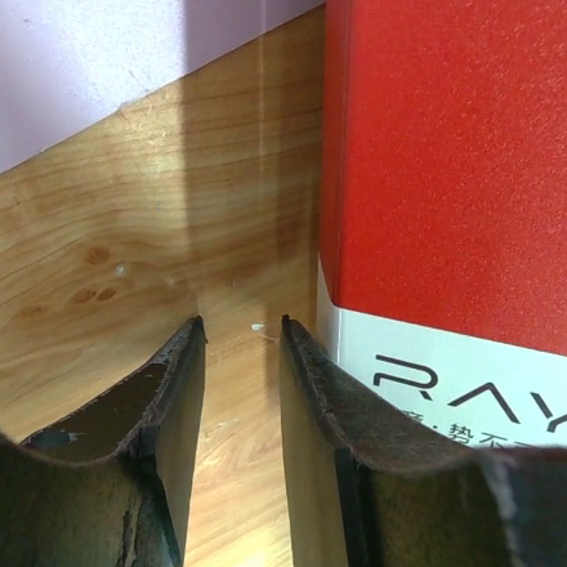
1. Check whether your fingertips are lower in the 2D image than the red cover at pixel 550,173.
yes
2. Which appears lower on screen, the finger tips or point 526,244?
the finger tips
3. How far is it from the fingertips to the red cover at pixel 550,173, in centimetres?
8.4 cm
